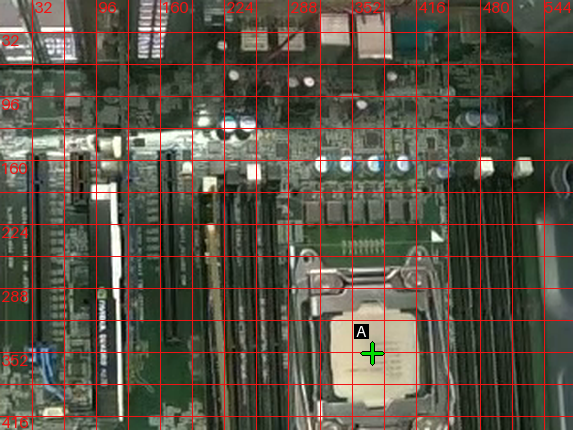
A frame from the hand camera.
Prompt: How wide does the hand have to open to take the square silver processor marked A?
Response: approx. 4.5 cm

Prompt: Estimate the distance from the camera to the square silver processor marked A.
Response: approx. 32.2 cm

